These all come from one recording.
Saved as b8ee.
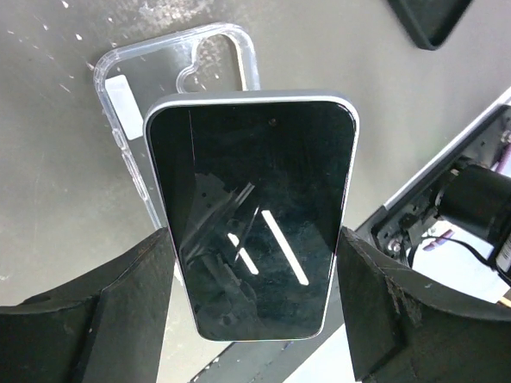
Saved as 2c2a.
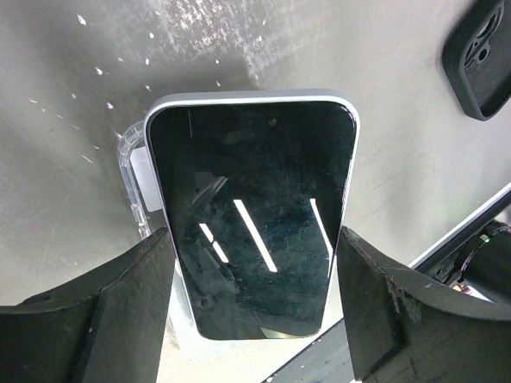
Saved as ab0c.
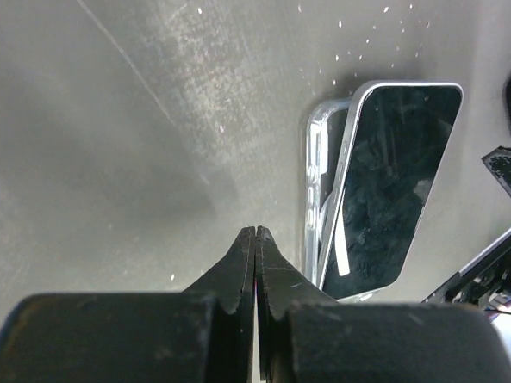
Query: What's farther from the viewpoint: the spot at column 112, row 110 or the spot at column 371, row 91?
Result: spot at column 371, row 91
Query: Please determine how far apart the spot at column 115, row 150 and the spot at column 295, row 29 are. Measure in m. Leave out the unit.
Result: 0.095
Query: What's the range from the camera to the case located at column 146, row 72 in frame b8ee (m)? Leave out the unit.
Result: 0.155
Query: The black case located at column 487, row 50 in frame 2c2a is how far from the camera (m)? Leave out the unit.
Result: 0.197
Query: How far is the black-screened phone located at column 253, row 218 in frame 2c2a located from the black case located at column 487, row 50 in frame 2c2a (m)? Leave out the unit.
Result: 0.178
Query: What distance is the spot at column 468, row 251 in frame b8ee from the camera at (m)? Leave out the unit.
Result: 0.499
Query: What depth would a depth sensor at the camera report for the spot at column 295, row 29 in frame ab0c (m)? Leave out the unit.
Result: 0.152
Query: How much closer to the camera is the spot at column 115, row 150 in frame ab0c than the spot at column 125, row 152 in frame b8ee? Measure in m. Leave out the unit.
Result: 0.034
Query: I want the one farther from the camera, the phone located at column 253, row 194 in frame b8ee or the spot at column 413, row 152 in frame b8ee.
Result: spot at column 413, row 152 in frame b8ee
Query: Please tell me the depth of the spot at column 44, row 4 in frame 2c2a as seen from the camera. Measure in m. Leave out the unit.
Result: 0.096
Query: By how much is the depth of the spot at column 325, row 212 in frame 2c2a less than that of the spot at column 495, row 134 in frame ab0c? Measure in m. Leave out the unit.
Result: 0.143
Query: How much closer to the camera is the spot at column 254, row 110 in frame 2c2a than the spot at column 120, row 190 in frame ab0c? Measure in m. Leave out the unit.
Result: 0.031
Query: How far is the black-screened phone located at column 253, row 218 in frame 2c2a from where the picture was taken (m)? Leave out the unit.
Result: 0.132
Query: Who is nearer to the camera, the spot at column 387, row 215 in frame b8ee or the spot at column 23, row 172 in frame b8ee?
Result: spot at column 23, row 172 in frame b8ee
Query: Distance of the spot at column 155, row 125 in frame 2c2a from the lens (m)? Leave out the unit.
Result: 0.107
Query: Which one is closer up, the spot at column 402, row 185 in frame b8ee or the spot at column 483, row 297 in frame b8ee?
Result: spot at column 402, row 185 in frame b8ee
